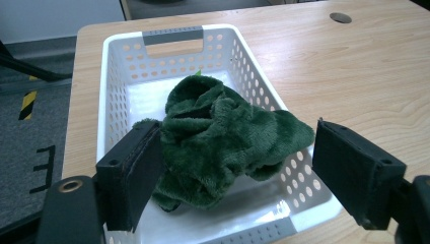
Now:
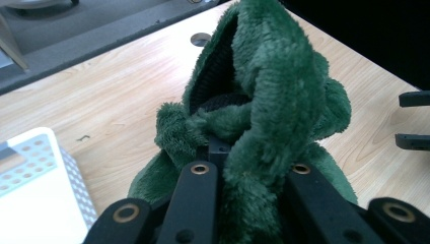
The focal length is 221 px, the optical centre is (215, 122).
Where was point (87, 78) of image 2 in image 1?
[236, 21]
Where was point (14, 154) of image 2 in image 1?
[201, 38]
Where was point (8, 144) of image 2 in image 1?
[202, 27]
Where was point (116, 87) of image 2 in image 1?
[261, 33]
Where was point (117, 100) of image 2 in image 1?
[262, 41]
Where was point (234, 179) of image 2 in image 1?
moved
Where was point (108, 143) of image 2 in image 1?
hidden
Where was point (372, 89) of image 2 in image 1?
out of view
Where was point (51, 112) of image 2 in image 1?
hidden
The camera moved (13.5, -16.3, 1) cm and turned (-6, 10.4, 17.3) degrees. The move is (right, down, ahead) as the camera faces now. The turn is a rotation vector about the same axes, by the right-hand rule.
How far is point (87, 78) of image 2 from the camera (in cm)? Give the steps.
Match in image 1: (236, 21)
Lens distortion: small
With the camera's turn undone = (236, 21) rotated by (6, -10.4, -17.3) degrees = (160, -5)
Parallax in y = -5 − 78 = -83 px
Pixels from centre = -5 − 122 = -127 px
Depth = (focal length × move down − pixels from centre × move ahead) / parallax = (221 × (-16.3) − (-127) × 1) / (-83) = (-3602.3 − (-127)) / (-83) = -3475.3 / (-83) = 41.9 cm
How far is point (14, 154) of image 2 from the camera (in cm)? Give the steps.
Match in image 1: (201, 38)
Lens distortion: small
With the camera's turn undone = (201, 38) rotated by (6, -10.4, -17.3) degrees = (128, 22)
Parallax in y = 22 − 154 = -132 px
Pixels from centre = 22 − 122 = -100 px
Depth = (focal length × move down − pixels from centre × move ahead) / parallax = (221 × (-16.3) − (-100) × 1) / (-132) = (-3602.3 − (-100)) / (-132) = -3502.3 / (-132) = 26.5 cm
